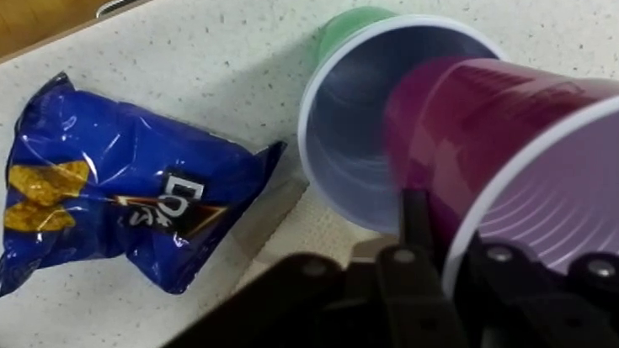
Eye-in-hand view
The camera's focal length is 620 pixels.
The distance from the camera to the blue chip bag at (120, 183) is 13 inches.
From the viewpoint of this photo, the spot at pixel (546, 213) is 8 inches away.
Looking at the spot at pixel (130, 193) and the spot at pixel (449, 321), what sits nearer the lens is the spot at pixel (449, 321).
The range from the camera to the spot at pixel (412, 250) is 5 inches.
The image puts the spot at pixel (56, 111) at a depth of 13 inches.
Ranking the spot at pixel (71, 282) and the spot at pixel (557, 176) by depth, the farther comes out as the spot at pixel (71, 282).
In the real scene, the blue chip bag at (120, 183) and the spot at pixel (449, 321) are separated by 10 inches, point to point.
